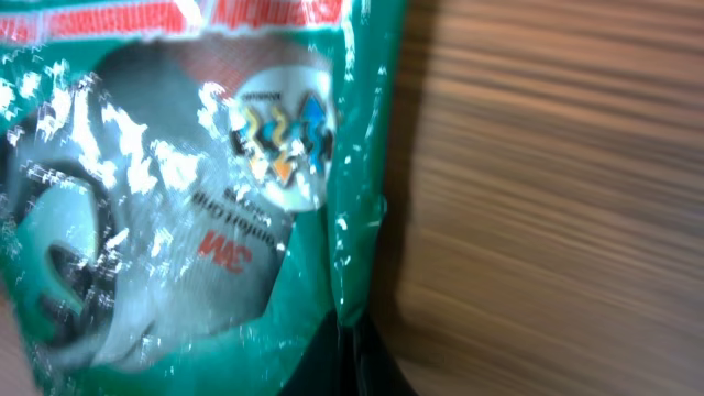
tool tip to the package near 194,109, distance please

2.9 in in a straight line.

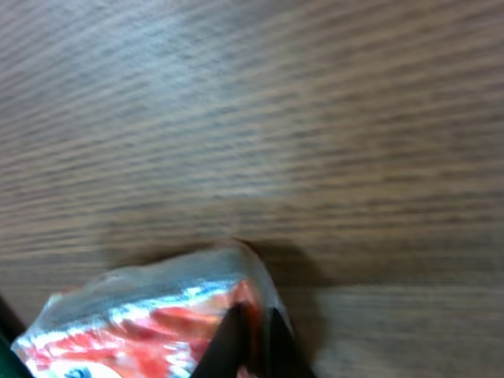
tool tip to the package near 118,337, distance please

1.5 in in a straight line.

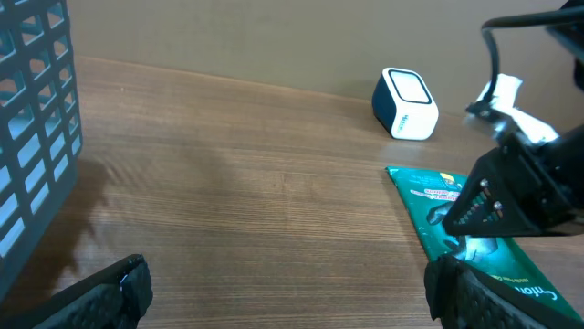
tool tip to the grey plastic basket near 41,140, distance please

9.6 in in a straight line.

